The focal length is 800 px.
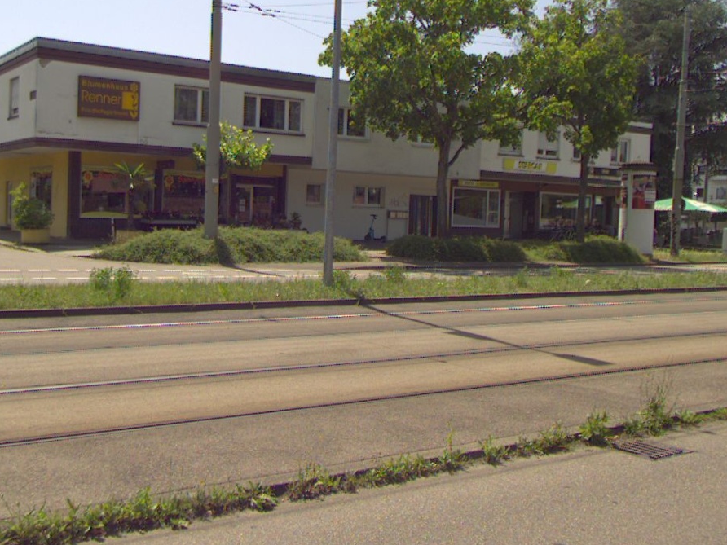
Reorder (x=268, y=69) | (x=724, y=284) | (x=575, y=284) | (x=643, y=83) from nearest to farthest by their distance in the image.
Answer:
(x=575, y=284), (x=724, y=284), (x=268, y=69), (x=643, y=83)

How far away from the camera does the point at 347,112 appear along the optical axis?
106ft

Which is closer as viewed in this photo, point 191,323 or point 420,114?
point 191,323

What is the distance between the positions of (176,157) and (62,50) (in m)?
6.91

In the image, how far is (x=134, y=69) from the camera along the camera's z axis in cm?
2881

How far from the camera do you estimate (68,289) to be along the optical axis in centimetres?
1078

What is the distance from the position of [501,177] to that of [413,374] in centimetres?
3854

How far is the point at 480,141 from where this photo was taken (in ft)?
134

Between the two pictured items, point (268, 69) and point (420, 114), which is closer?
point (420, 114)

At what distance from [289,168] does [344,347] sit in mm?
27920

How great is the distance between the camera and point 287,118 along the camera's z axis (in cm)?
3416

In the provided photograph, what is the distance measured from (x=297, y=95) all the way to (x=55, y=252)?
1596 centimetres

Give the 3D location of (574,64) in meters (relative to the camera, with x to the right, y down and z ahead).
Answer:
(7.28, -7.07, 29.51)

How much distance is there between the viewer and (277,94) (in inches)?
1327

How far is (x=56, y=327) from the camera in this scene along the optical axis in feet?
29.1

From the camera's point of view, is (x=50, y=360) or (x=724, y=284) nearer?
(x=50, y=360)

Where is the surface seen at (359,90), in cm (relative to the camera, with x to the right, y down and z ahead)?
(-23, -652, 3000)

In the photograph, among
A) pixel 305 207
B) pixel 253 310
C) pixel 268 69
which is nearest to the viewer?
pixel 253 310

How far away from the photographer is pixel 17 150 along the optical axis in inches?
1362

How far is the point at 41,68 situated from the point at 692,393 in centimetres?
2491

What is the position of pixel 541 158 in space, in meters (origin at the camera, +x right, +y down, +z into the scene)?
(9.13, -5.81, 43.81)

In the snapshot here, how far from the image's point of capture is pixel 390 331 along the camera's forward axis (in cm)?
986

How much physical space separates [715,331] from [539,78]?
17974 millimetres
